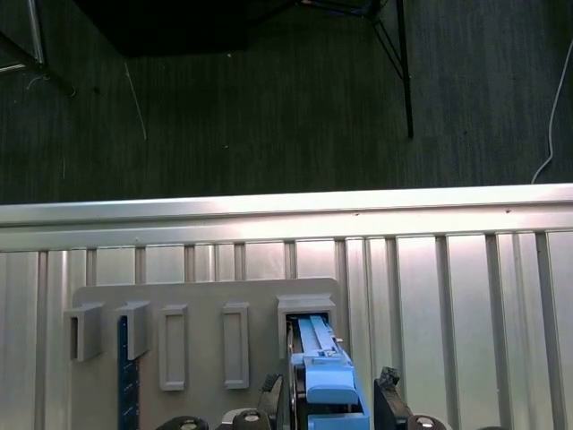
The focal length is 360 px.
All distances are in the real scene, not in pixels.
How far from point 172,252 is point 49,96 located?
1.100 metres

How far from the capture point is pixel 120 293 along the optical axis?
263 millimetres

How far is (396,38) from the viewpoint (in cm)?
104.5

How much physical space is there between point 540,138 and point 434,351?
107.8 centimetres

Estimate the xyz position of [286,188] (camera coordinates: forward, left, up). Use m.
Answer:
(1.046, 0.001, 0.089)

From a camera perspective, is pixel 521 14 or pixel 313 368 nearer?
pixel 313 368

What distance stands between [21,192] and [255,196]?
1.107 metres

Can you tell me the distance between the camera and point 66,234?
269mm

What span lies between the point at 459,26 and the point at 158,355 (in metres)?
1.252

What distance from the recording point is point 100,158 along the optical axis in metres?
1.061

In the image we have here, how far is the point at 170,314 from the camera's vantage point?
0.254m

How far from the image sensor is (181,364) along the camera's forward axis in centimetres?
25.3

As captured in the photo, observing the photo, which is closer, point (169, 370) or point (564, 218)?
point (169, 370)

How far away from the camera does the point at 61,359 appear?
0.264 meters

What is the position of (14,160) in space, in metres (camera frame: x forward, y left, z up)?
(1.064, 0.826, 0.177)

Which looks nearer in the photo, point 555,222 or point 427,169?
point 555,222

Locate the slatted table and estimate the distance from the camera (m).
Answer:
(466, 296), 0.277 m

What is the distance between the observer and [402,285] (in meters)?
0.276
